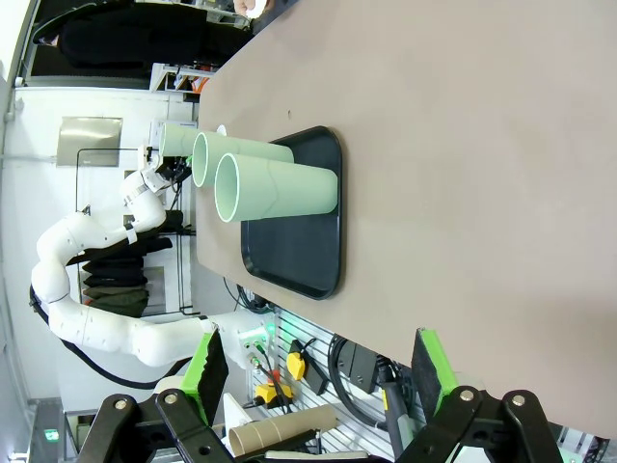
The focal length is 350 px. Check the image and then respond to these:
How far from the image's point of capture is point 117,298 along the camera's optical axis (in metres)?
3.573

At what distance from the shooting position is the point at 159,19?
176.2cm

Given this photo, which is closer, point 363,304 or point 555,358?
point 555,358

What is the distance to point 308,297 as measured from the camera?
0.572 m

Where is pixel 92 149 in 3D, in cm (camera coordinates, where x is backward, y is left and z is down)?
(-338.9, 252.1, -106.9)

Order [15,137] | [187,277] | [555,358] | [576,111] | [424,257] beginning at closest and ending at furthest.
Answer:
[576,111], [555,358], [424,257], [15,137], [187,277]

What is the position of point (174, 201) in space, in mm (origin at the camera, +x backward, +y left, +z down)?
(-4054, 1664, -510)

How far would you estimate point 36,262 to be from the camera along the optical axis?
3.149 meters

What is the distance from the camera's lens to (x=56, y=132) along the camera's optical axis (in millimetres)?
3095

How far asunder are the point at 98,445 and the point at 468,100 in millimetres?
386

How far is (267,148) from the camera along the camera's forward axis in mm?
565

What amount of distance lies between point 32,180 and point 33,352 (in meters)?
2.072

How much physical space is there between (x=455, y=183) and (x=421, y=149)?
60 mm

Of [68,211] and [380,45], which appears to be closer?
[380,45]

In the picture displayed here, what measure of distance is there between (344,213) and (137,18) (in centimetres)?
214.1

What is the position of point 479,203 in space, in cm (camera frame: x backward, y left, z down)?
(-31.7, -16.7, -3.9)

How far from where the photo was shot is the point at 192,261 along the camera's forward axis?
168.54 inches

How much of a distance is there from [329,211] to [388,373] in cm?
31.9

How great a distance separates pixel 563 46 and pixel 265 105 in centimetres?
56.9

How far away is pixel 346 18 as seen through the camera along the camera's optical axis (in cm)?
45.5

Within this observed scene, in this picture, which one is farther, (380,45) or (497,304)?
(380,45)

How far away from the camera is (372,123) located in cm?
43.3

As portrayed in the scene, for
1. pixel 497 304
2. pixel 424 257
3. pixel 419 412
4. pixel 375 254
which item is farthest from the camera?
pixel 419 412
